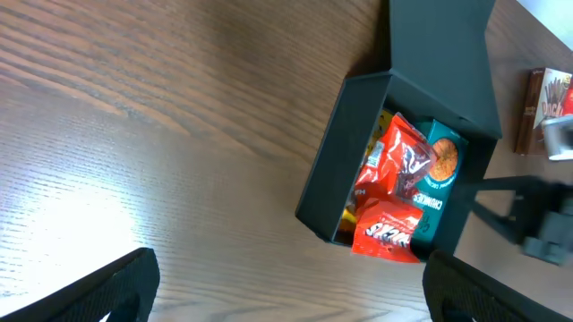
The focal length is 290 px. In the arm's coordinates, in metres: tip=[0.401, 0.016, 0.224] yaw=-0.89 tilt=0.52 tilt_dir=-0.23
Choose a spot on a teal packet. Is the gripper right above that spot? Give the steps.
Teal packet: pixel (434, 186)
Where the gripper would land: (197, 162)
Error right in the picture ~ 0.294 m
Error up in the picture ~ -0.040 m
Picture right, in the arm's axes = (cos(yaw), sin(yaw)) = (cos(-0.89), sin(-0.89)) = (0.629, -0.777)
Picture up, in the arm's axes = (-sin(yaw), cos(yaw)) = (0.777, 0.629)
Move = error right * picture right + error up * picture up = 0.294 * (0.629, -0.777) + (-0.040) * (0.777, 0.629) = (0.154, -0.254) m
Target = tip + move = (0.401, 0.016) + (0.154, -0.254) = (0.555, -0.238) m
Distance to move = sqrt(0.154**2 + (-0.254)**2) = 0.297 m
Lined up (within 0.02 m)? 0.297 >= 0.02, so no
